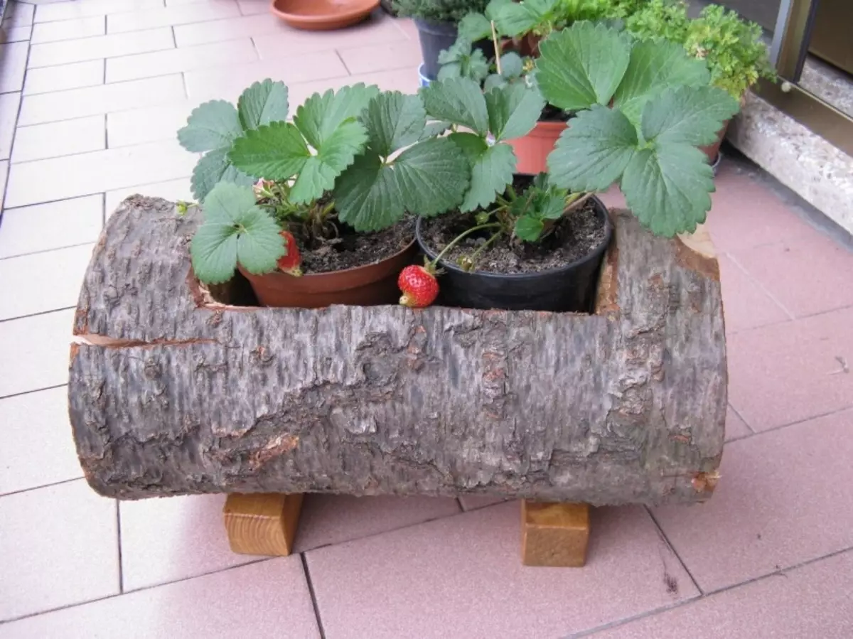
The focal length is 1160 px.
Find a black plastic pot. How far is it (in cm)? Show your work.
Location: (525, 284)
Opposite edges: (442, 289), (597, 276)
Size in pixels = √((597 − 442)² + (289 − 276)²) = 156 px
Real size ≈ 12.1 cm
Depth = focal length × real size ÷ size in pixels = 1160 × 12.1 ÷ 156 = 90.0 cm
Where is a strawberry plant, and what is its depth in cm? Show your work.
Location: (311, 173)
Opposite edges: (196, 195), (455, 144)
Size in pixels = √((455 − 196)² + (195 − 144)²) = 264 px
Real size ≈ 20.1 cm
Depth = focal length × real size ÷ size in pixels = 1160 × 20.1 ÷ 264 = 88.3 cm
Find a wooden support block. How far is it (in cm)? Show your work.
Location: (261, 522)
Opposite edges: (225, 524), (298, 519)
Size in pixels = √((298 − 225)² + (524 − 519)²) = 73 px
Real size ≈ 6.2 cm
Depth = focal length × real size ÷ size in pixels = 1160 × 6.2 ÷ 73 = 98.5 cm
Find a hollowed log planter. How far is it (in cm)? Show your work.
Location: (397, 386)
Opposite edges: (74, 375), (724, 396)
Size in pixels = √((724 − 74)² + (396 − 375)²) = 650 px
Real size ≈ 48.8 cm
Depth = focal length × real size ÷ size in pixels = 1160 × 48.8 ÷ 650 = 87.1 cm
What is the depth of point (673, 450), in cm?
86.4
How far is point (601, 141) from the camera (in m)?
0.833
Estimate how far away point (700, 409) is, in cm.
84.8
